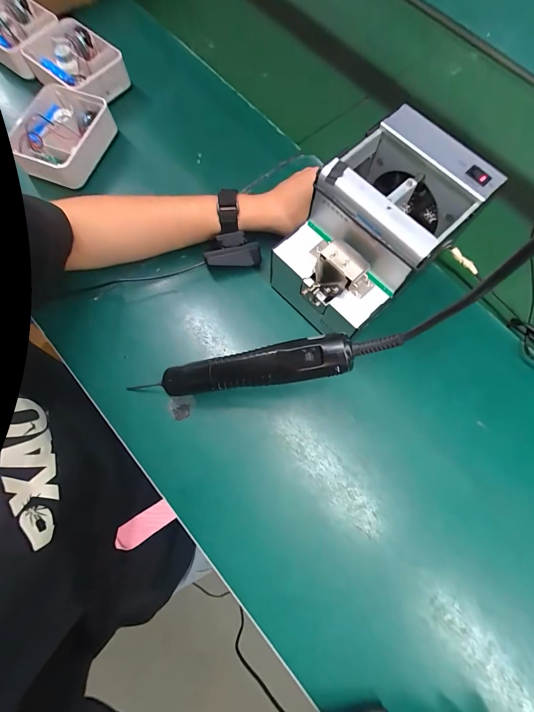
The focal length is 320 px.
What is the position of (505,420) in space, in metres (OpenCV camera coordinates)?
(0.288, 0.078, 0.390)

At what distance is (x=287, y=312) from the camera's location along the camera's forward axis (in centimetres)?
41.7

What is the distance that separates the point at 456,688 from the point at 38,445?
44.6cm

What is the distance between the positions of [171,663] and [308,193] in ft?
3.900

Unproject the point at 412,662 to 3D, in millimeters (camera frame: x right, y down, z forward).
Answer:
(145, 304, 320)

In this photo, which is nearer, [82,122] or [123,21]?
[82,122]

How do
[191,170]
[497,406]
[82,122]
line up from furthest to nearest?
[191,170], [82,122], [497,406]

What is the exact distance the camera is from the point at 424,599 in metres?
0.348

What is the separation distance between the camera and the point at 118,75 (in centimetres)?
47.1

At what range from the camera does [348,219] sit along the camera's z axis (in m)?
0.305

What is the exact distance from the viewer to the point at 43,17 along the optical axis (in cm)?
48.0

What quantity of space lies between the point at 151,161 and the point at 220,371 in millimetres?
431

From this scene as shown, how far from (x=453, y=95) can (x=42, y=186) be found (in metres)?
0.662

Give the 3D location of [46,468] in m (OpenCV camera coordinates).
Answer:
(-0.188, 0.096, 0.276)

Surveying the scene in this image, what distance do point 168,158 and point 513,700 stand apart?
2.653 ft

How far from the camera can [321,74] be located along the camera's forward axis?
0.611 metres

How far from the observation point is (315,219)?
33.8cm

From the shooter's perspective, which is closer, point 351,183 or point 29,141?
point 351,183

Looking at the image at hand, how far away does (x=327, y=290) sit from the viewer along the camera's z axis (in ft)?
1.088

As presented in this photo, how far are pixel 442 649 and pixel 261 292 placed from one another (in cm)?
43.1

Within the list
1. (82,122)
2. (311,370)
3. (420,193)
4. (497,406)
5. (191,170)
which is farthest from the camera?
(191,170)

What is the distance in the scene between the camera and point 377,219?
0.284 metres
